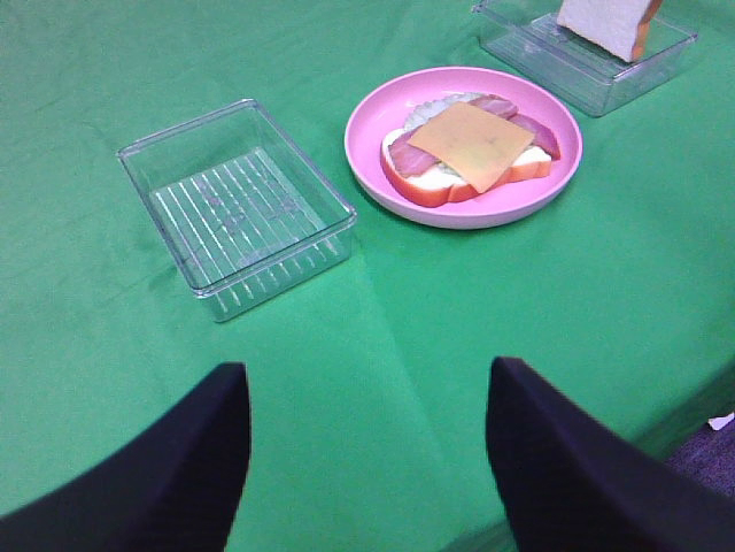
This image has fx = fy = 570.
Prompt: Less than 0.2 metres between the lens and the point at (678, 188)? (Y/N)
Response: N

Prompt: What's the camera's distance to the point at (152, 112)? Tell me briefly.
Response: Close to 0.612 metres.

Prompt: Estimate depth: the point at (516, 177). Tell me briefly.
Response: I'd estimate 0.505 metres.

